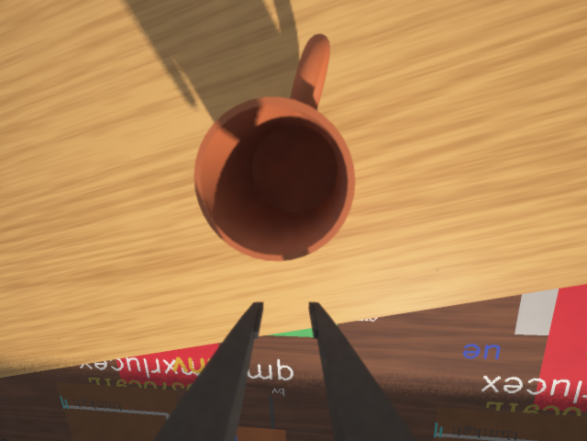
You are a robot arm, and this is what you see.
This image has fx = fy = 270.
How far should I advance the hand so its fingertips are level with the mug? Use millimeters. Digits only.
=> 72
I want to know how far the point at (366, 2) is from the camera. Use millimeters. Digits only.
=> 174
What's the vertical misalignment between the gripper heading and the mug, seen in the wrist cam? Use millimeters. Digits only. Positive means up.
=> 73
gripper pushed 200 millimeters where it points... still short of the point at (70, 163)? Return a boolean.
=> False
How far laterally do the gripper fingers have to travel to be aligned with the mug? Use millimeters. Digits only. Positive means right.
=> -7
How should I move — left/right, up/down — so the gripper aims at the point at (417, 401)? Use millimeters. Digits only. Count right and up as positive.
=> [118, -133]
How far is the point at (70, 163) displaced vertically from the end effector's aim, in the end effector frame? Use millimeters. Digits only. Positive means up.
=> 78
